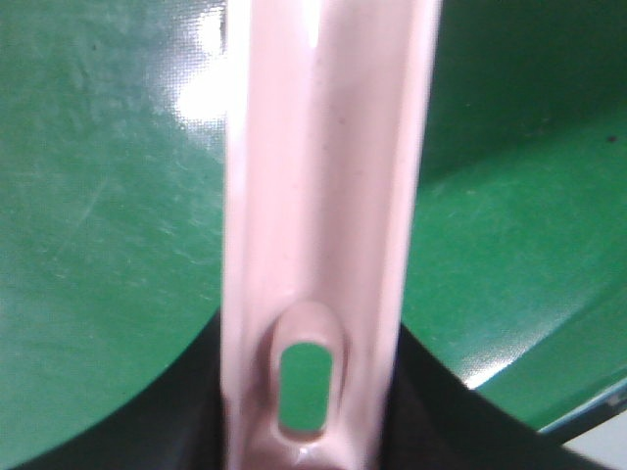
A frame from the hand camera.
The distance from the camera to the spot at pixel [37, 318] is 0.236 m.
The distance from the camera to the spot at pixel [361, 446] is 0.092 m.
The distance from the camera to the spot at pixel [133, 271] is 0.211 m.
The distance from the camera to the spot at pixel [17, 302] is 0.232 m.
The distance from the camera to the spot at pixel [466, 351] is 0.210 m.
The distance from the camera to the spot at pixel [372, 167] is 0.111 m.
